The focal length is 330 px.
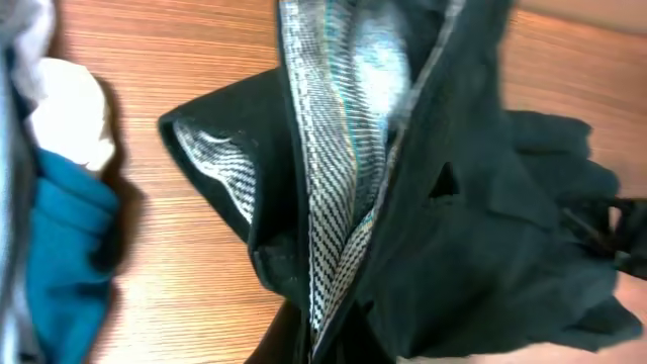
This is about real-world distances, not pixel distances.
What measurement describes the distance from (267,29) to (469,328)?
13.57 inches

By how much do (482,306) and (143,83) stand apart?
37.6cm

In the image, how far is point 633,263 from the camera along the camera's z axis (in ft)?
0.967

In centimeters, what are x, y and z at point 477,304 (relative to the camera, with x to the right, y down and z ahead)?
(15.2, 12.1, 32.2)

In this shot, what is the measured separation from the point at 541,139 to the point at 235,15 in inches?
13.54

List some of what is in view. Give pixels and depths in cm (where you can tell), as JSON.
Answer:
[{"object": "black cloth", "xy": [485, 233]}, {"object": "blue garment", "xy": [61, 233], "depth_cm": 21.1}]

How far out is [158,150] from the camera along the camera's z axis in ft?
0.900

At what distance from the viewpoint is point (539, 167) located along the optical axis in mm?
354

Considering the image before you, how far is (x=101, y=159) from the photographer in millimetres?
244

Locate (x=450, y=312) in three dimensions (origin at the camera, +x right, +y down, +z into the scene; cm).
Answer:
(11.9, 12.3, 30.8)

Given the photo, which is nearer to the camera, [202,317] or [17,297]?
[17,297]

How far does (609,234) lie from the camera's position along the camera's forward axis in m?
0.320

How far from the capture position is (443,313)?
0.999 feet

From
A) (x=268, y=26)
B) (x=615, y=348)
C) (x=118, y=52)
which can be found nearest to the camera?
(x=118, y=52)

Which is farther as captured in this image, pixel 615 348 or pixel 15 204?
pixel 615 348

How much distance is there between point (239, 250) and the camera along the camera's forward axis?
0.283m

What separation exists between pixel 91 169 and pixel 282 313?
23.4cm

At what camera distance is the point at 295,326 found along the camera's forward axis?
6.8cm
